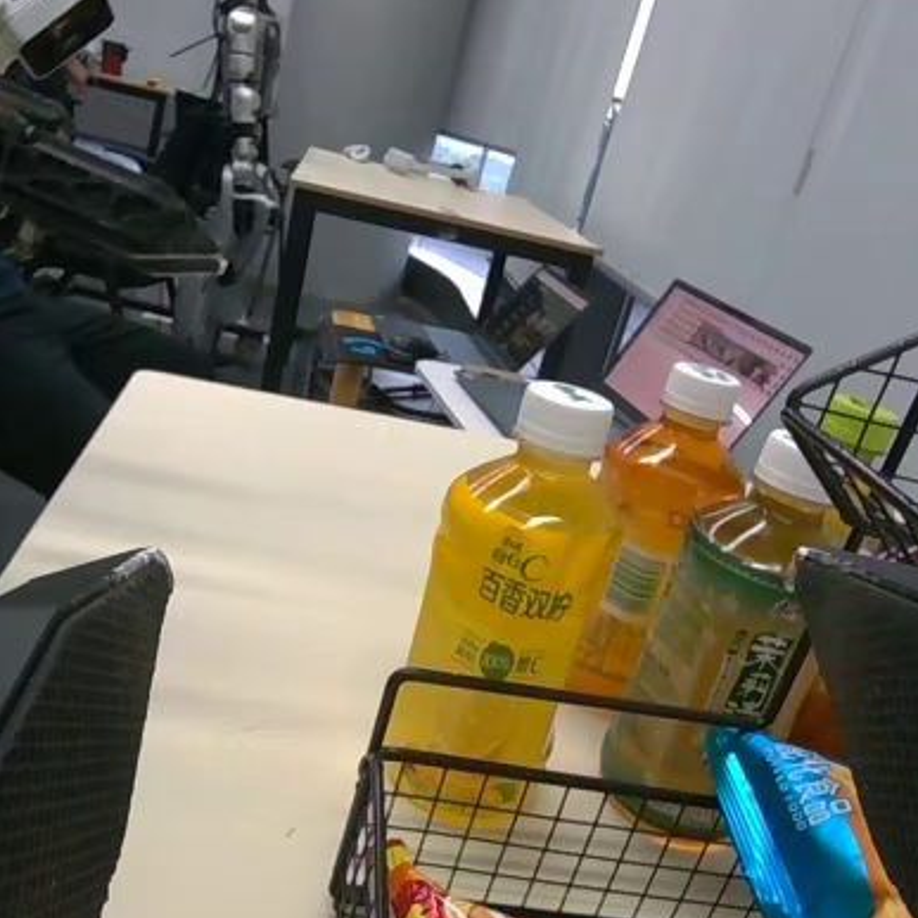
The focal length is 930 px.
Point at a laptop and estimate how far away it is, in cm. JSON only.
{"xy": [689, 326], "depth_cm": 138.7}
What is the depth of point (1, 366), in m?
1.22
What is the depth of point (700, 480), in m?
0.39
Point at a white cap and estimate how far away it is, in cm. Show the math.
Pixel: (568, 421)
Opposite edges: (520, 408), (608, 430)
Apparent span = √((608 − 520)² + (430 − 408)²) = 91 px
Real span ≈ 3.0 cm
Depth = focal length × real span / apparent span = 930 × 3.0 / 91 = 30.7 cm
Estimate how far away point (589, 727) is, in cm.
41.0
